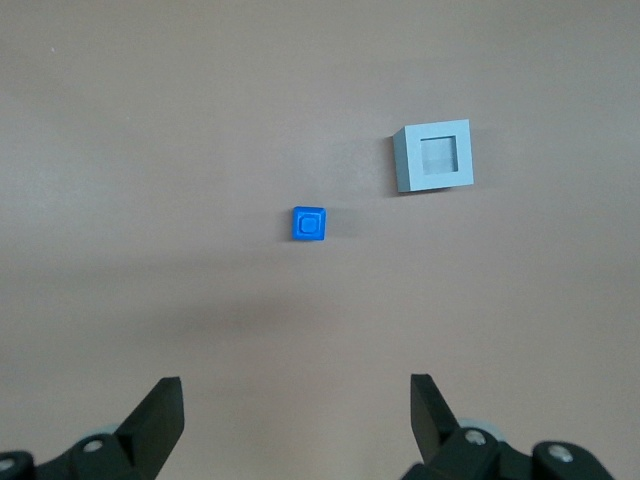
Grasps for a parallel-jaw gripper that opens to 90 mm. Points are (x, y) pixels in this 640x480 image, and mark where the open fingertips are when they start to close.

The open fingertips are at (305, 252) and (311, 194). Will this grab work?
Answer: Yes

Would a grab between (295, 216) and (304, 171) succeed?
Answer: No

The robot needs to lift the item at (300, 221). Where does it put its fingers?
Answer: [[285, 223], [331, 223]]

